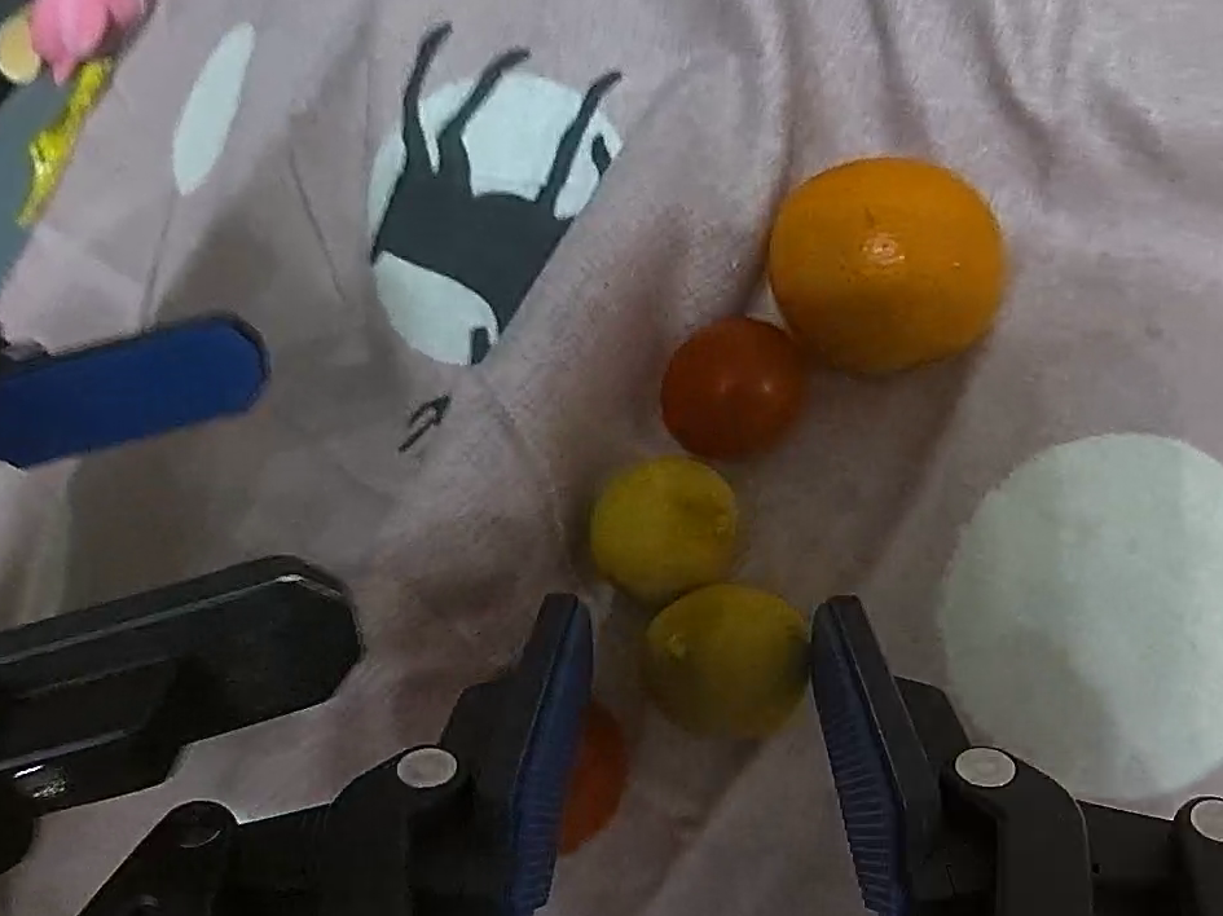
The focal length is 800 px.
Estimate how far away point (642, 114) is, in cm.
16.7
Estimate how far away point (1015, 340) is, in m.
0.155
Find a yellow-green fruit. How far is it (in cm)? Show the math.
Location: (727, 656)
Edges: (719, 734), (732, 584)
Size in pixels = sqrt((732 - 719)**2 + (734 - 584)**2) = 151 px
Real size ~ 2.4 cm
Depth = focal length * real size / size in pixels = 800 * 2.4 / 151 = 12.7 cm
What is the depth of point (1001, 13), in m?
0.147
